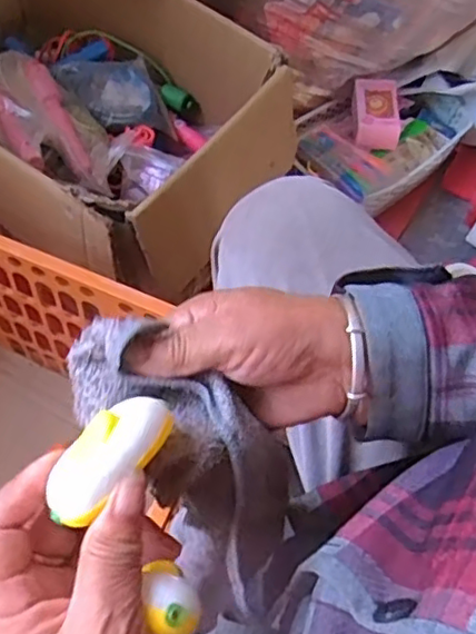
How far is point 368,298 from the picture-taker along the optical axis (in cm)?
33.7

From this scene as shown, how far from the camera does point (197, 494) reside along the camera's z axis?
1.093ft

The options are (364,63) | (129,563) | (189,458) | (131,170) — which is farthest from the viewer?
(364,63)

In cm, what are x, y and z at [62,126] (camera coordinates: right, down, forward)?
(-22.7, -24.8, 84.6)

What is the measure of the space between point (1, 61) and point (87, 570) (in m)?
0.685

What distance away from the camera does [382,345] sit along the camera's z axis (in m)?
0.323

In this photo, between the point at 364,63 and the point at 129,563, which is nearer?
the point at 129,563

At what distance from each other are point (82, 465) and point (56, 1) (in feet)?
3.361

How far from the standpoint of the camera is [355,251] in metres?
0.455

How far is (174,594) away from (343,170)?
0.793 m

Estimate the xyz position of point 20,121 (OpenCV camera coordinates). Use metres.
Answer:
(-0.277, -0.250, 0.831)

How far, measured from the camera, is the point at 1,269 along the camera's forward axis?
0.713 m

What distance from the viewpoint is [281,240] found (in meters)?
0.456

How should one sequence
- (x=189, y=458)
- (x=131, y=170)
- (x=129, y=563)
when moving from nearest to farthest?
(x=129, y=563), (x=189, y=458), (x=131, y=170)

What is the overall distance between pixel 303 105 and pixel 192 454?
867mm

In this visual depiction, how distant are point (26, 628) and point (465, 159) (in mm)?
1064

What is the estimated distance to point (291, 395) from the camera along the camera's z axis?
0.338m

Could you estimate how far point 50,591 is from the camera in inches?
10.87

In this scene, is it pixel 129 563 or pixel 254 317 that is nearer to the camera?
pixel 129 563

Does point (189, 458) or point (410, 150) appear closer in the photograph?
point (189, 458)

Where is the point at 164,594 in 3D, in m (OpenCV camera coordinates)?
(-0.029, 0.105, 0.273)

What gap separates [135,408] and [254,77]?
0.670 metres

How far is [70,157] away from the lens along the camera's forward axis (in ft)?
2.676
